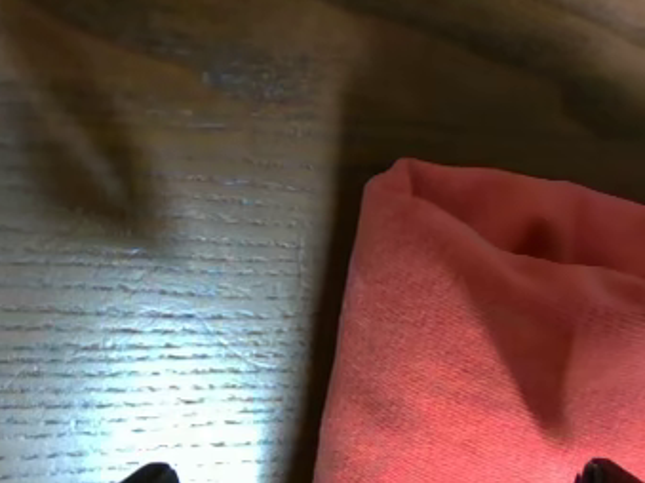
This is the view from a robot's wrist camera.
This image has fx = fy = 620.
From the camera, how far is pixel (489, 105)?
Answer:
5.5 inches.
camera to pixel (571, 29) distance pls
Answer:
5.4 inches.
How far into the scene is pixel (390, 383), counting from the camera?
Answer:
5.2 inches.
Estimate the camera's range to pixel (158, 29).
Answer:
4.7 inches.
